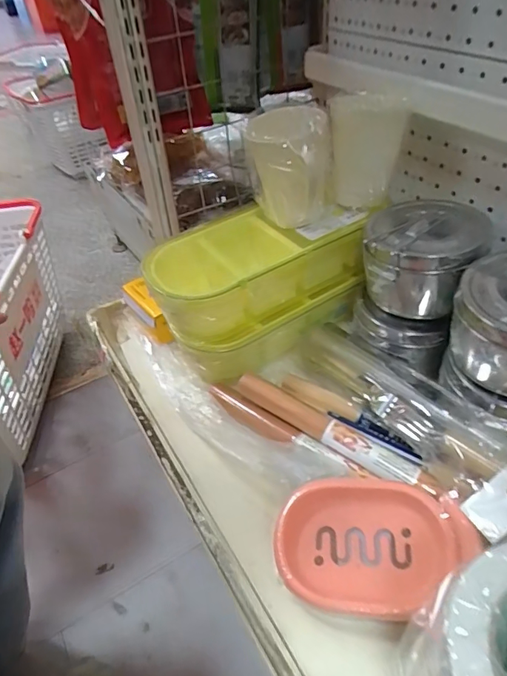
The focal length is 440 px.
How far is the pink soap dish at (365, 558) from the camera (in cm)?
36.9
